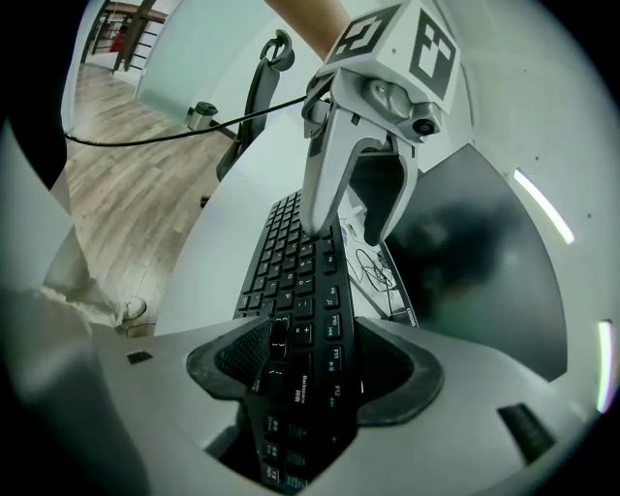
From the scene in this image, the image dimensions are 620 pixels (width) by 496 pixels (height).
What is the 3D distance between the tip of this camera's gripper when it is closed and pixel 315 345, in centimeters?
2.4

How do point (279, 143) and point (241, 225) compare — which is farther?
point (279, 143)

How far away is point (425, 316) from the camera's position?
26.3 centimetres

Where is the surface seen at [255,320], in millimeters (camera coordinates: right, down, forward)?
(-40, 52, 93)

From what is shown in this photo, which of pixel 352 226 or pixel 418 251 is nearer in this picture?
pixel 418 251

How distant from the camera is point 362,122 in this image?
8.2 cm

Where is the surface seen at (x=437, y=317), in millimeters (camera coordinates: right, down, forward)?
(276, 156, 245)

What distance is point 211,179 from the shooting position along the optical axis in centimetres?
112.7

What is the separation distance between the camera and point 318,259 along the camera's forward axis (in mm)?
129

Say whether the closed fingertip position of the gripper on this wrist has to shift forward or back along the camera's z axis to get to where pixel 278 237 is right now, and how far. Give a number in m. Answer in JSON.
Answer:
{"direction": "forward", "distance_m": 0.060}

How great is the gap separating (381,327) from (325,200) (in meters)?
0.091

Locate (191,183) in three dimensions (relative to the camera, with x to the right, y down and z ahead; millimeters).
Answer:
(-1004, -524, 958)

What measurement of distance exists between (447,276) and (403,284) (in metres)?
0.102

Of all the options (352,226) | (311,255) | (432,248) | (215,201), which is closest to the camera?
(311,255)

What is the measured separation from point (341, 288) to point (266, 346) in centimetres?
7.4

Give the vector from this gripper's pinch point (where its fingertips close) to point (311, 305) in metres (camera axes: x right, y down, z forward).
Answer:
(0.007, -0.007, 0.002)

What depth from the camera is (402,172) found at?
0.116 metres

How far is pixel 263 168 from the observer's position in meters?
0.339

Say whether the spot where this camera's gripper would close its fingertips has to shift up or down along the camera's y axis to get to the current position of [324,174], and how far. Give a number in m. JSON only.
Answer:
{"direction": "up", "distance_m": 0.101}

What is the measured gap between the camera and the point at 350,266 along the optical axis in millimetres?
422

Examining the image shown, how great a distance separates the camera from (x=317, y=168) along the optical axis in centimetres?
9.3

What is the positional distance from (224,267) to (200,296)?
0.046 meters

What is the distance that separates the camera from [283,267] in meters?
0.136

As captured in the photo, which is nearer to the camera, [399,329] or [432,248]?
[399,329]

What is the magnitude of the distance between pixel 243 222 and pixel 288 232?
99 mm

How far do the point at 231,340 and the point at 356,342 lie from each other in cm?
7.8

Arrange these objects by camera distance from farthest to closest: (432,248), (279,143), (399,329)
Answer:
(279,143)
(432,248)
(399,329)
